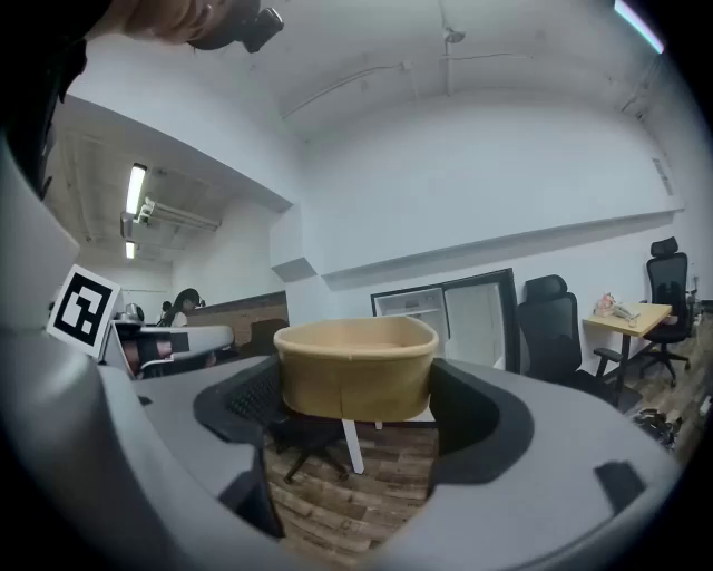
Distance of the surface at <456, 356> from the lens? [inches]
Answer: 27.2 inches
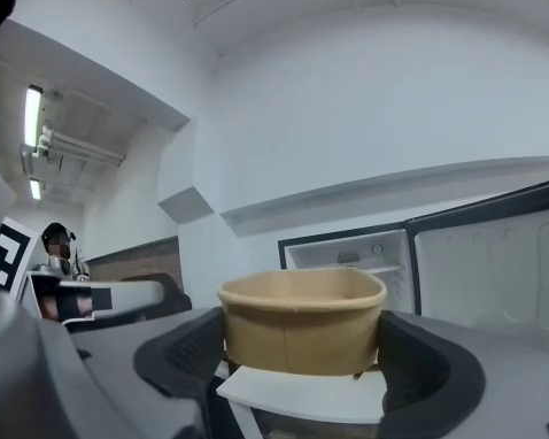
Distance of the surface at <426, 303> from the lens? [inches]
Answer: 11.5 inches
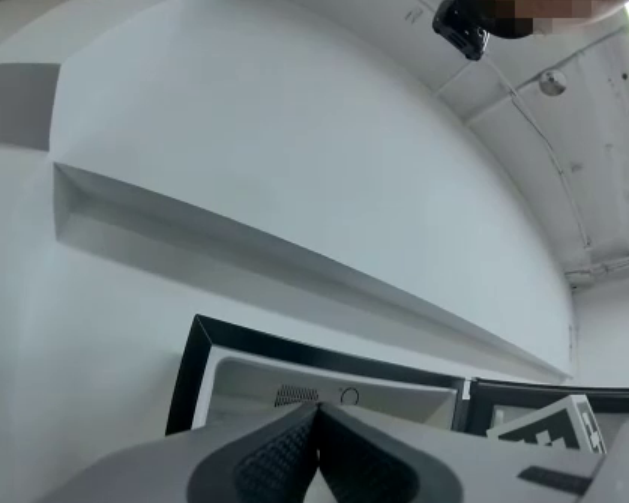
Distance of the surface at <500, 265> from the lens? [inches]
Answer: 43.8 inches
